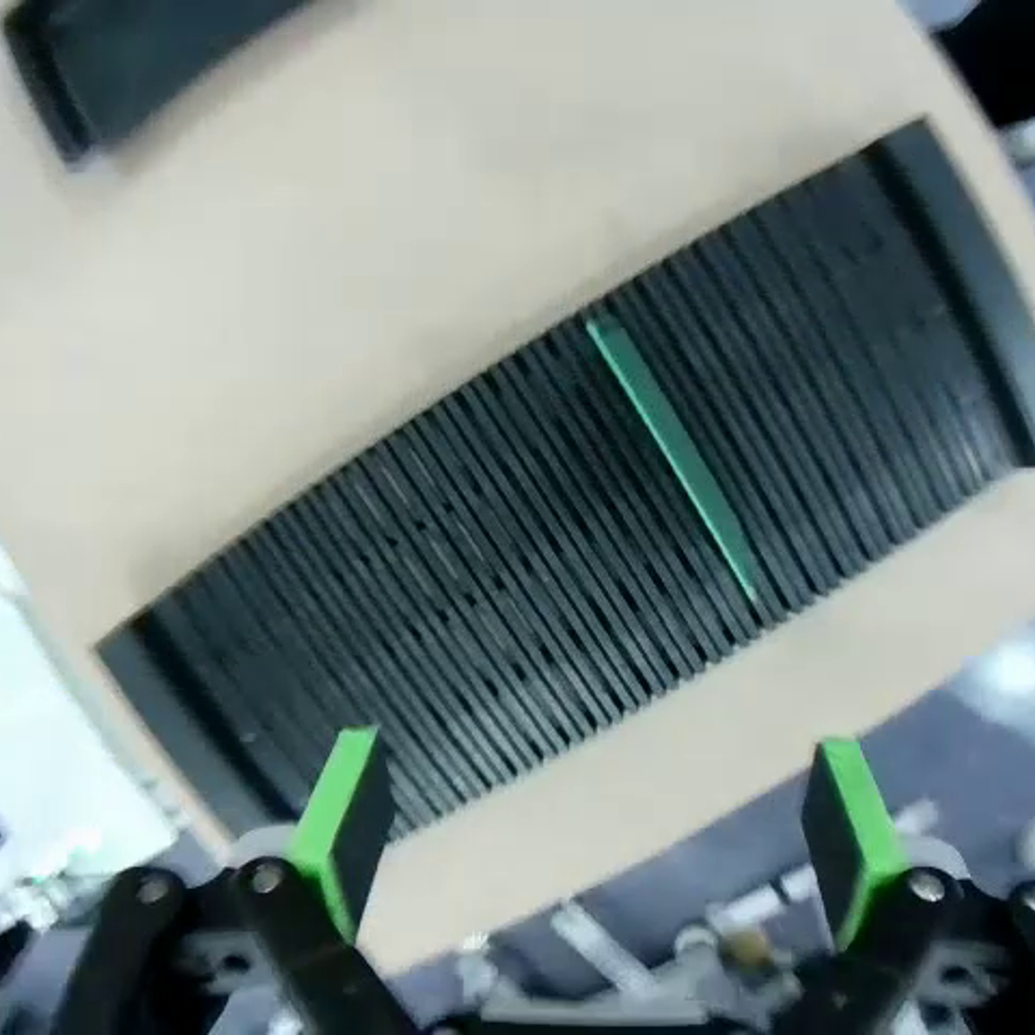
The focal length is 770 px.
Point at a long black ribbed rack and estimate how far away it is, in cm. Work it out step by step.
Location: (505, 576)
Opposite edges: (499, 365), (689, 678)
Apparent span = √((689 − 499)² + (678 − 365)²) = 366 px
Actual span ≈ 17.4 cm
Depth = focal length × actual span ÷ apparent span = 770 × 17.4 ÷ 366 = 36.6 cm
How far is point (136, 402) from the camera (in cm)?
35.2
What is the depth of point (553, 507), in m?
0.352
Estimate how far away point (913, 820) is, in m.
1.418
